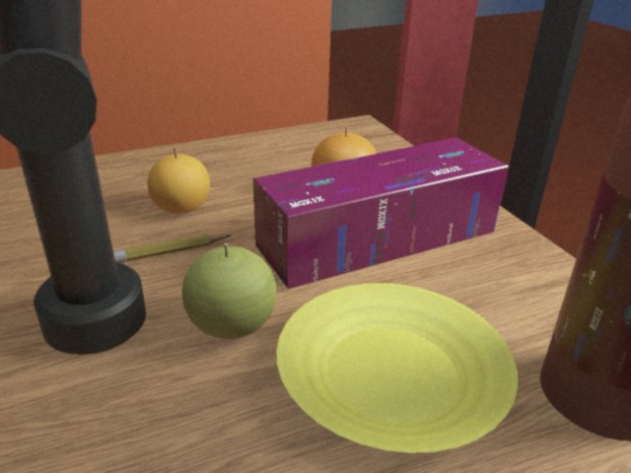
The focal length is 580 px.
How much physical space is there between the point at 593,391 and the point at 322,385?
6.24 inches

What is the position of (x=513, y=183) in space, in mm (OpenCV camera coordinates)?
(649, -173, 1956)

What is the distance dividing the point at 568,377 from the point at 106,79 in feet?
2.275

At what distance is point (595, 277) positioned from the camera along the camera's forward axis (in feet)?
1.064

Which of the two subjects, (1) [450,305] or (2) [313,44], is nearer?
(1) [450,305]

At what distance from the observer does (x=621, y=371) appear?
33.1cm

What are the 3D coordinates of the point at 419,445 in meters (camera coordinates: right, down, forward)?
(0.057, 0.115, 0.324)

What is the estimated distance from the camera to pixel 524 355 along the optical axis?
415 millimetres

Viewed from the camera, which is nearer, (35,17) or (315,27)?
(35,17)

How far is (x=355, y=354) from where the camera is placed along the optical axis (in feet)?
1.329

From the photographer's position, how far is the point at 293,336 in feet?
1.308

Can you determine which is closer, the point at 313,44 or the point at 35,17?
the point at 35,17

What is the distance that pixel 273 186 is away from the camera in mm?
475

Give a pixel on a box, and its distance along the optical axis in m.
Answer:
[375,209], 0.471 m

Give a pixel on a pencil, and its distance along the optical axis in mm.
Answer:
[167, 247], 506 mm

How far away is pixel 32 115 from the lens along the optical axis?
311mm

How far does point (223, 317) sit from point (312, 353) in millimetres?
65

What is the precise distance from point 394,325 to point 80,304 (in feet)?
0.731

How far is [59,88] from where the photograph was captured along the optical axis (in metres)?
0.310

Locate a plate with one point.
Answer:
[396, 368]
